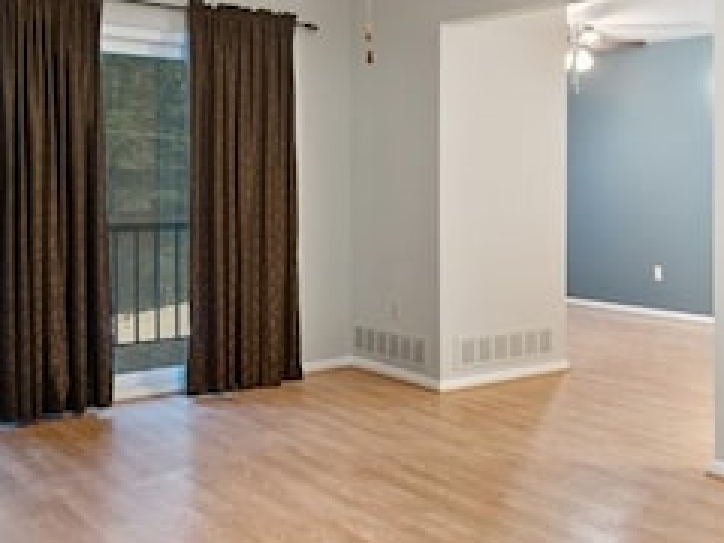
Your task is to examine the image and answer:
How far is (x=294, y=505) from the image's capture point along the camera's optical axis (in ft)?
11.9

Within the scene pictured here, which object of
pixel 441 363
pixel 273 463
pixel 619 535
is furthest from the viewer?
pixel 441 363

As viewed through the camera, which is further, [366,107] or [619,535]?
[366,107]

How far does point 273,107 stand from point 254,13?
550mm

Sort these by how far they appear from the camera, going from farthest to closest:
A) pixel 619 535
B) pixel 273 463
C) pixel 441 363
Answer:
pixel 441 363 → pixel 273 463 → pixel 619 535

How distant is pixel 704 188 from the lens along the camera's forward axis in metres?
7.54

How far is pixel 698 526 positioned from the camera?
321 cm

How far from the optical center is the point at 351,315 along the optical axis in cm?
611

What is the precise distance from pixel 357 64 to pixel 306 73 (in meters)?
0.36

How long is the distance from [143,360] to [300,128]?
1.65m

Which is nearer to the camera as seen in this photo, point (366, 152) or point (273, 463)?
point (273, 463)

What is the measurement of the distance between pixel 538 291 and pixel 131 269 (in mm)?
2417

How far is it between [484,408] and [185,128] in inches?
91.8

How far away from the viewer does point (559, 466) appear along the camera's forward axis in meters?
3.94

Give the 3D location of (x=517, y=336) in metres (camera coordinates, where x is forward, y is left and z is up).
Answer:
(5.69, -0.97, -0.39)

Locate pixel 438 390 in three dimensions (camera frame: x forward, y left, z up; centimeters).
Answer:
(536, -46, -67)

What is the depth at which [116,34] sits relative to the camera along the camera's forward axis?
206 inches

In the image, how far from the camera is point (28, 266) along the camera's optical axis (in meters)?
4.82

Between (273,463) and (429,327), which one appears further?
(429,327)

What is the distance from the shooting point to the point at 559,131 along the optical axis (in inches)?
228

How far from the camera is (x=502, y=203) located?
5583 millimetres

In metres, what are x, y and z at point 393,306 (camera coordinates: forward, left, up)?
(5.75, -0.22, -0.20)

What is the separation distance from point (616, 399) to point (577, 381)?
50 centimetres
